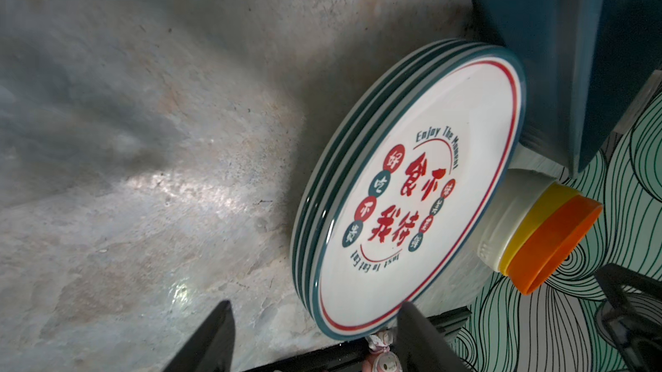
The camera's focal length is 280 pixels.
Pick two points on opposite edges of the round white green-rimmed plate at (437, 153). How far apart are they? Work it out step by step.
True size ~ 17.6 cm
Opposite edges: (320, 328), (504, 49)
Size in the image = sqrt((504 - 320)**2 + (328 - 49)**2) = 334 px
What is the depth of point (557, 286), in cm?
65.8
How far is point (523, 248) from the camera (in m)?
0.269
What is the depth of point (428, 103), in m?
0.132
